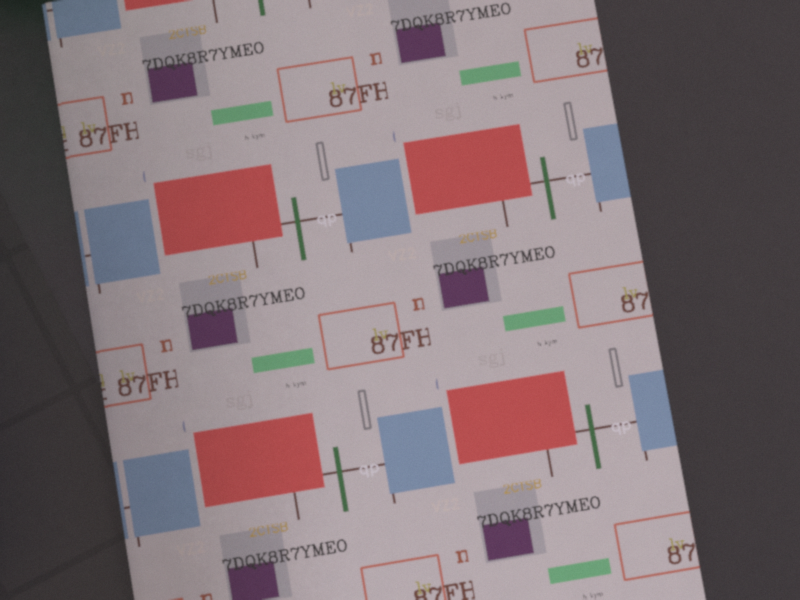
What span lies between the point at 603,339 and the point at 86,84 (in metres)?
0.15

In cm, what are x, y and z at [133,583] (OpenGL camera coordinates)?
(-7.0, -7.4, -62.2)

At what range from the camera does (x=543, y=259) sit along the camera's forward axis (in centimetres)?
63.6

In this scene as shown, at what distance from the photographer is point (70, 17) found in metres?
0.64

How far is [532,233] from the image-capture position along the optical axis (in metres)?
0.64

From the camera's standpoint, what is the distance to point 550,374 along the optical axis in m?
0.63

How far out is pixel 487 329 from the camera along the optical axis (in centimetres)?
63.3

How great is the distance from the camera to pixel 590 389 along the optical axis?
63.2cm

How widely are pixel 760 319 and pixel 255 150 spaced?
0.14m

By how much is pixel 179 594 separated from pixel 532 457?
3.91 inches

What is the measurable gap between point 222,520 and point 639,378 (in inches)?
4.58

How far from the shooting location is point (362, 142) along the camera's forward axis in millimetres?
639

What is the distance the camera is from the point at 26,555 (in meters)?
0.64

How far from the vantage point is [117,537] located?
637 mm

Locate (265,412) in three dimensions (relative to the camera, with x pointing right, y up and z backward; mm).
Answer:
(-35, -30, -628)

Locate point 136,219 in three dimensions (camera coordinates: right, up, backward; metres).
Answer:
(-0.070, 0.021, -0.634)

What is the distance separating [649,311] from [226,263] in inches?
4.46

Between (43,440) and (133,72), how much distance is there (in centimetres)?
10.2
